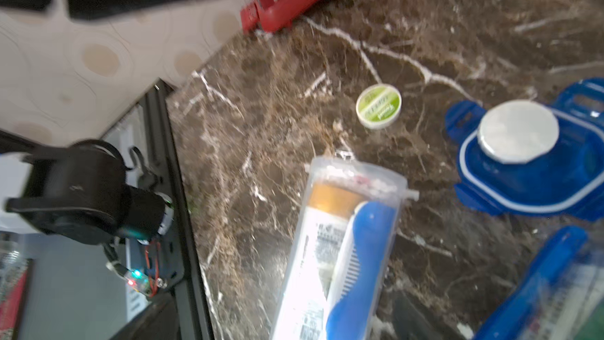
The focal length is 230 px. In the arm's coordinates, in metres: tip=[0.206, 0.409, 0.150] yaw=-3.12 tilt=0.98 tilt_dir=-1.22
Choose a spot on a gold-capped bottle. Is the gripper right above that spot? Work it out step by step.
Gold-capped bottle: at (312, 265)
Spot straight below the gripper: (332, 300)
Offset right in the image ~ -0.012 m
Offset up in the image ~ 0.020 m
Image right, in the arm's axes = (cos(yaw), sin(yaw)) = (cos(-3.12), sin(-3.12)) = (-1.000, -0.022)
Image up, in the arm's axes = (-sin(yaw), cos(yaw)) = (0.022, -1.000)
Move = offset right * image right + offset up * image up = -0.012 * (-1.000, -0.022) + 0.020 * (0.022, -1.000) = (0.012, -0.020) m
Goal = tip + move = (0.206, 0.409) + (0.012, -0.020) = (0.218, 0.389) m
Length of the move = sqrt(0.012**2 + (-0.020)**2) = 0.023 m
Lined up (within 0.02 m)? 0.023 >= 0.02, so no
